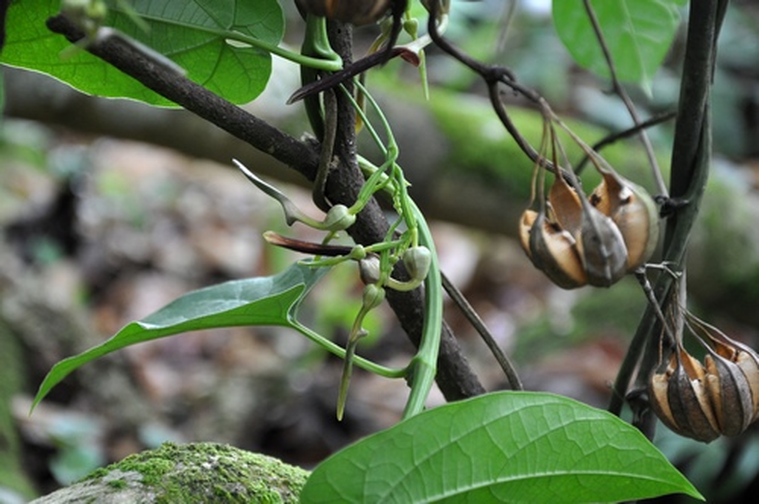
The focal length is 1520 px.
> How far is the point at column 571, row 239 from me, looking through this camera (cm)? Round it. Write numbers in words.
Thirty-eight centimetres.
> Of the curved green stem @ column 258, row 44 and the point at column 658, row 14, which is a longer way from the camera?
The point at column 658, row 14.
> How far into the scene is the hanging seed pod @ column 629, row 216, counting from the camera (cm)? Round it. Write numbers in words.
Thirty-seven centimetres.
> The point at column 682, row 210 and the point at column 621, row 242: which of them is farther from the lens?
The point at column 682, row 210.
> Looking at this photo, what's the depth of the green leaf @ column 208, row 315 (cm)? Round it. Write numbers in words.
Forty-one centimetres.
